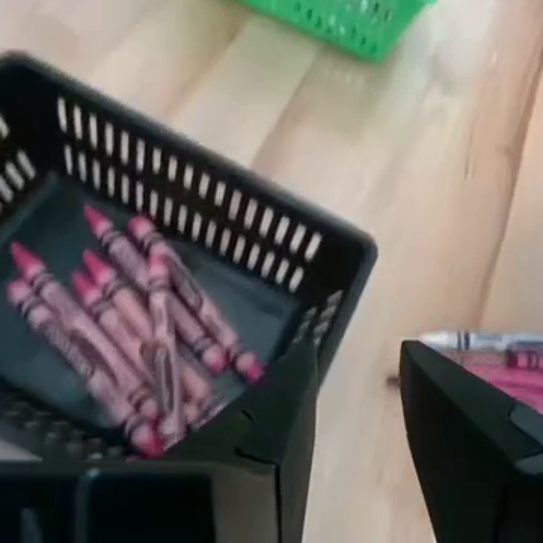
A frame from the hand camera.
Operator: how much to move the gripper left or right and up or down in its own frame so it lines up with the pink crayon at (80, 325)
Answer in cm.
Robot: Left: 10.1cm / down: 2.8cm.
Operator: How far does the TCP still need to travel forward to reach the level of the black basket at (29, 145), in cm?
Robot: 10.7cm.
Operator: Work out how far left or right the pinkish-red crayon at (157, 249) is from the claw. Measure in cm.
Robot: Left: 7.7cm.
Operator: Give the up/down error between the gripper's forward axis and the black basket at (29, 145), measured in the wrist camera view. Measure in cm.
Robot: Up: 3.6cm.
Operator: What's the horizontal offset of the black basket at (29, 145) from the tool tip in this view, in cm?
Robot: Left: 12.7cm.
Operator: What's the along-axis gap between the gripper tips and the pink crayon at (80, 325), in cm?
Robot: 7.2cm.
